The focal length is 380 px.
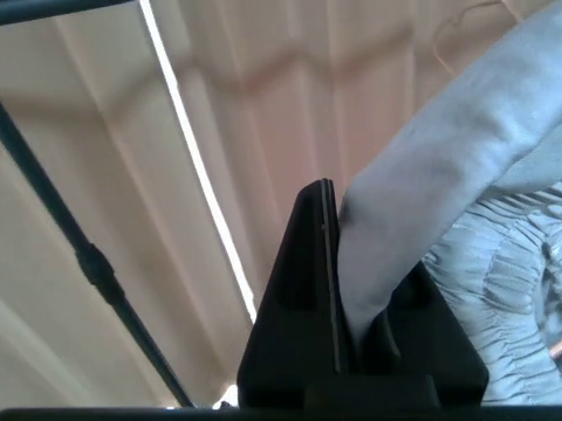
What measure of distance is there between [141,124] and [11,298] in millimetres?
414

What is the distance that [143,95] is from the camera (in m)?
0.551

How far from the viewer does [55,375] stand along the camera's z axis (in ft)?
2.863

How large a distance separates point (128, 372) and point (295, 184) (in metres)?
0.626

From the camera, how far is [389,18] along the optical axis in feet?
1.880

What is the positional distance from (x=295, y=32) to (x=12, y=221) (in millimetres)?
529

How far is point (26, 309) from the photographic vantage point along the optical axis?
734 mm

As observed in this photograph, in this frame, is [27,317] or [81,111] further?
[27,317]

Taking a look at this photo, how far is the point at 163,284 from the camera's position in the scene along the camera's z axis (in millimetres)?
812

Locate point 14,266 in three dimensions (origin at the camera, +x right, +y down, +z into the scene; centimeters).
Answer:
(-45.1, 9.5, 67.8)

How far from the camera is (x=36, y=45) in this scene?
0.509m

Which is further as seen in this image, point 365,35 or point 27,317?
point 27,317

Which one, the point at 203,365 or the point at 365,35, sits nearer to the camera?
the point at 365,35

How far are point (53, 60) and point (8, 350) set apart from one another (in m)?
0.603

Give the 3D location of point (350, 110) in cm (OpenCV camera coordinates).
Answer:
(12.8, -18.4, 68.7)

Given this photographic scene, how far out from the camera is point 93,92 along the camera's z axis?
1.889 feet

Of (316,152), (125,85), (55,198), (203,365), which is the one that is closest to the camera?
(55,198)

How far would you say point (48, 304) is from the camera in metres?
0.744

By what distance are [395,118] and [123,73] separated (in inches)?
17.55

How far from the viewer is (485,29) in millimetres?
642

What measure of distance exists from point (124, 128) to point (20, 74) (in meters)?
0.140

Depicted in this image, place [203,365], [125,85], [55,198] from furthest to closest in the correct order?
[203,365] → [125,85] → [55,198]

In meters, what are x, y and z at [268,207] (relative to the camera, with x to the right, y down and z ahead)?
(-0.024, -0.007, 0.779)
